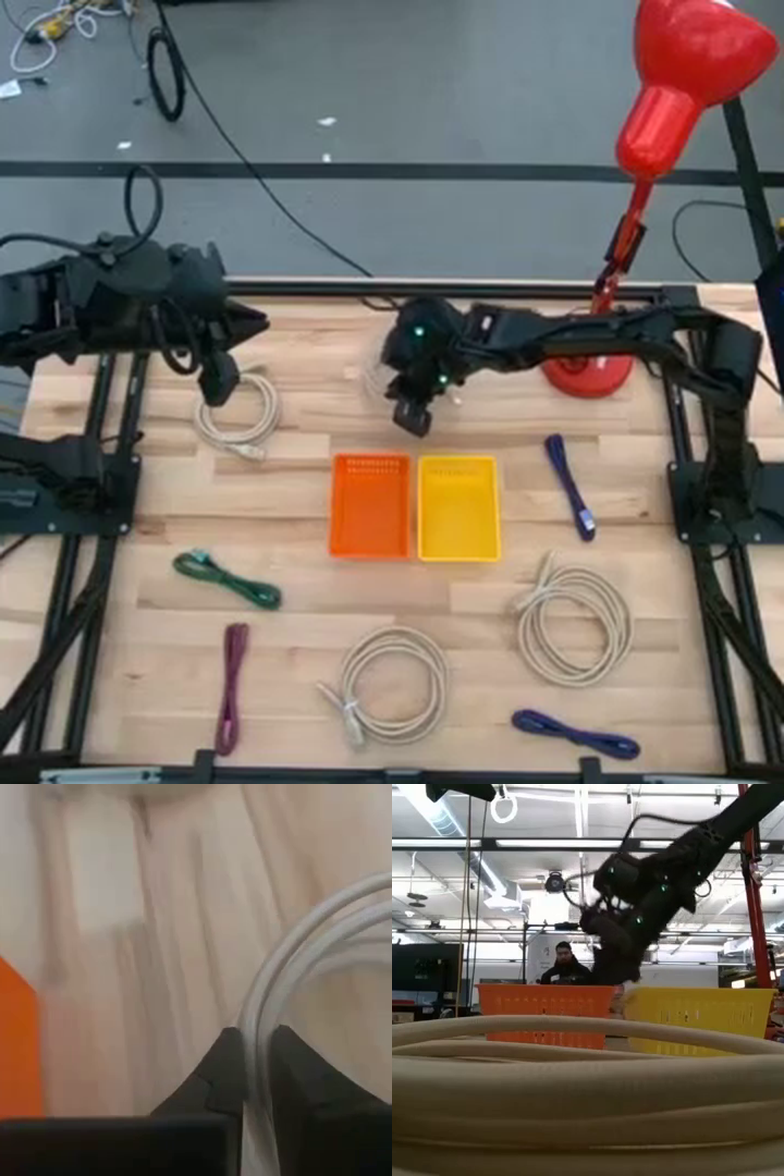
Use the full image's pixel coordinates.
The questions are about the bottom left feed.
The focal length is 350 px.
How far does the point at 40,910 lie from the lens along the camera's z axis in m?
0.219

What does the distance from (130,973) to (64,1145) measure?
162mm

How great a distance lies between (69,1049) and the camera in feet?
0.617

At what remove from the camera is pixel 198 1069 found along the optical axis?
7.5cm

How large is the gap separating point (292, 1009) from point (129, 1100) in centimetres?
9.1

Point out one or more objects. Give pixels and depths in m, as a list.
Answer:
- white coil [251, 1037]: 0.099 m

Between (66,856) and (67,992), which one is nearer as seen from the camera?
(67,992)

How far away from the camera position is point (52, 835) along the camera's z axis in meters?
0.236

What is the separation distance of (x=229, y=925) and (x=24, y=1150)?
16.6 cm

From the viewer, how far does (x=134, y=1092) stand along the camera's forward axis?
174mm

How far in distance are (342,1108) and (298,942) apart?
6.3cm

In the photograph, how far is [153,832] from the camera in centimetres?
22.1

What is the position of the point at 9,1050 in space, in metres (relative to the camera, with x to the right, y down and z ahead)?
(-0.080, 0.030, 0.156)

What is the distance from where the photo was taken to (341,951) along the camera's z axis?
17.4 cm

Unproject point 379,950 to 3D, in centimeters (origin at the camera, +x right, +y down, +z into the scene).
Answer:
(9.2, -1.5, 17.1)

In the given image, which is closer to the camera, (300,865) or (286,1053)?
(286,1053)

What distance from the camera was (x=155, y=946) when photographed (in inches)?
7.73

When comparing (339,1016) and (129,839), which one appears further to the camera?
(129,839)
